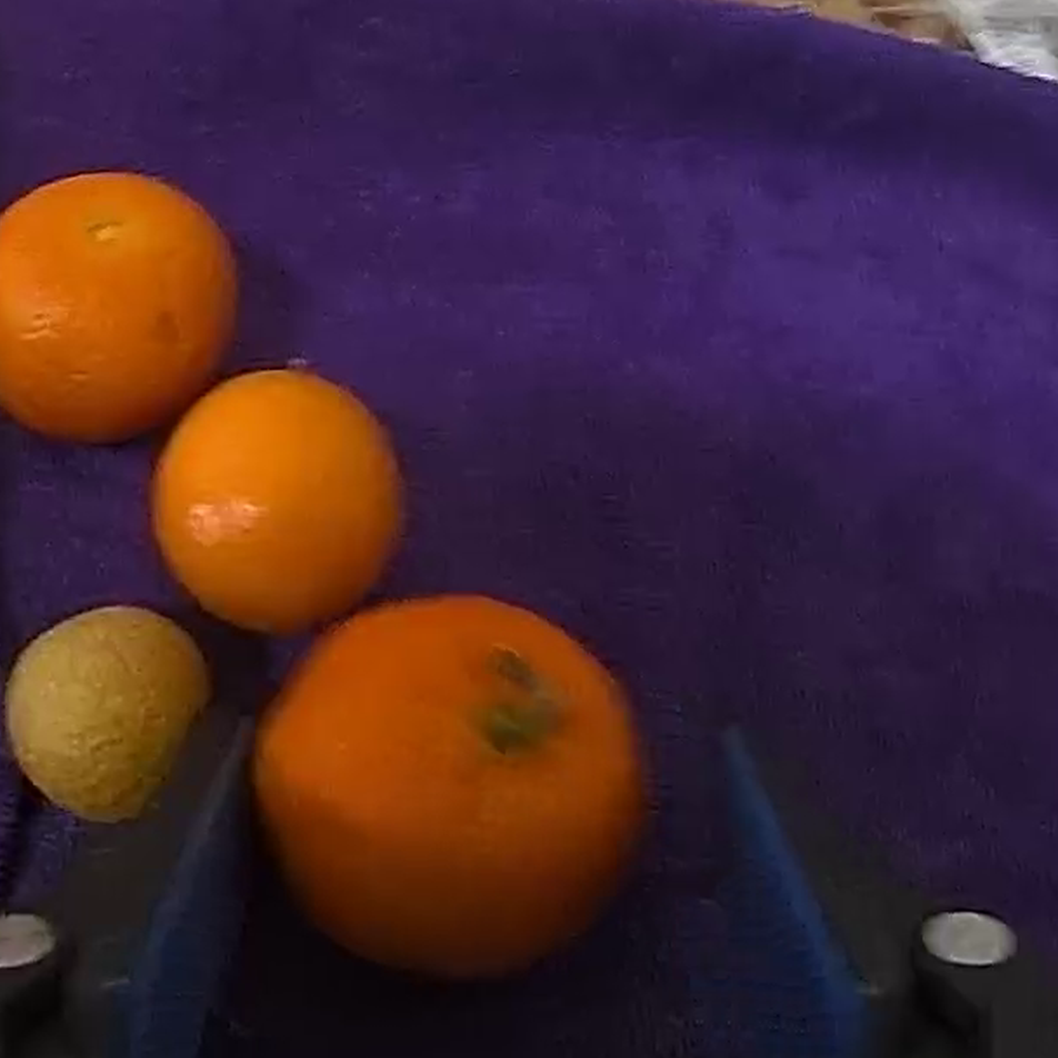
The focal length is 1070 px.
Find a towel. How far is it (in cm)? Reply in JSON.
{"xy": [761, 350], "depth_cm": 19.0}
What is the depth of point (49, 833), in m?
0.116
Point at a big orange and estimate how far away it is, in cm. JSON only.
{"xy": [452, 805], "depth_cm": 9.8}
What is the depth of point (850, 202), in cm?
22.2
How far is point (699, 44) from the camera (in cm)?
20.3
